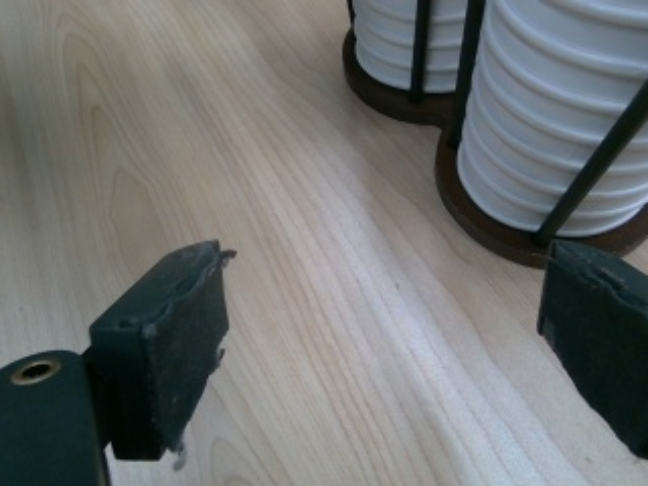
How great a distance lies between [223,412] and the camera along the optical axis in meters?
0.178

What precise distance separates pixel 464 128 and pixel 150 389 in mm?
170

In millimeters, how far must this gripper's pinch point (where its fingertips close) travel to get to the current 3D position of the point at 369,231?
101

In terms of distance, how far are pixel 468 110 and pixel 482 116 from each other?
0.019 meters

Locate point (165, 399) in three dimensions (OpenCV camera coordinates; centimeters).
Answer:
(-2.4, 2.4, 6.9)

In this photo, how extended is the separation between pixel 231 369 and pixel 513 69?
155 mm

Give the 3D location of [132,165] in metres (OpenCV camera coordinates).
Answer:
(-0.107, -0.044, 0.252)

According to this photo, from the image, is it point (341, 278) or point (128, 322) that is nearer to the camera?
point (128, 322)

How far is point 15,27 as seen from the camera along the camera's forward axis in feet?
1.102

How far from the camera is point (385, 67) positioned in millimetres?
233

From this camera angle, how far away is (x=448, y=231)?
20.6 cm

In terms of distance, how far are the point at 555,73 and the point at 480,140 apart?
5.1 cm

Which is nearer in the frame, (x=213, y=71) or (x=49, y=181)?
(x=49, y=181)

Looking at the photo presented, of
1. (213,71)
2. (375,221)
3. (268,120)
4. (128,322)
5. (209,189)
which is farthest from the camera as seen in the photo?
(213,71)

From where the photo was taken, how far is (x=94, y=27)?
32.5 cm

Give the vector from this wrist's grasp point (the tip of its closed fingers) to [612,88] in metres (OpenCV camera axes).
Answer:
(0.066, -0.050, 0.007)

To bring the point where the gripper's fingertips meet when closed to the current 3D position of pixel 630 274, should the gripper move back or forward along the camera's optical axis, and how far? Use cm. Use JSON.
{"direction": "back", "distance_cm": 3.7}

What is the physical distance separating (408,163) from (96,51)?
0.234 m

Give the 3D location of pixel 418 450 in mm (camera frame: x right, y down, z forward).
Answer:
(35, 77, 162)

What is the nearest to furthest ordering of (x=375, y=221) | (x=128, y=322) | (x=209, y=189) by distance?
(x=128, y=322)
(x=375, y=221)
(x=209, y=189)

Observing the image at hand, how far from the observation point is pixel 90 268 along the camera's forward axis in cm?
22.1

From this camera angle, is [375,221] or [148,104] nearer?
[375,221]

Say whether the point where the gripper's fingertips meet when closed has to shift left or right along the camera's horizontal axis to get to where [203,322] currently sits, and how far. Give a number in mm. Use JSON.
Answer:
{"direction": "left", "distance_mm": 37}

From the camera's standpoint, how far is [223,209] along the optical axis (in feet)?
0.751

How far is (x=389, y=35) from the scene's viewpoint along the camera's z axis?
0.706 ft

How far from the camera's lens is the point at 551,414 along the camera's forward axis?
0.162 m

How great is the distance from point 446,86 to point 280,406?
177 millimetres
